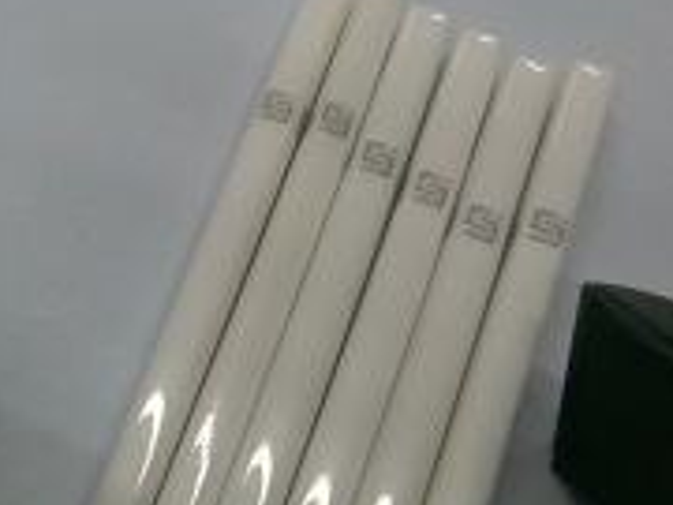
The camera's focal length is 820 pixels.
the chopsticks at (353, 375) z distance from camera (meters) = 0.101
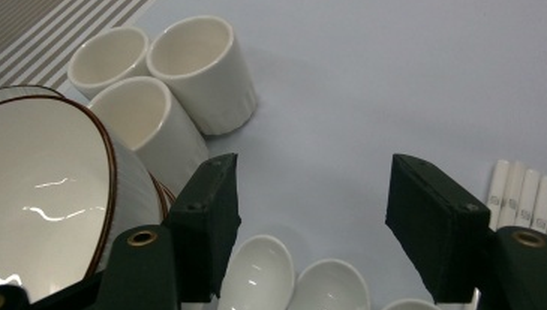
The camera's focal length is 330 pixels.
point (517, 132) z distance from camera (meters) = 0.209
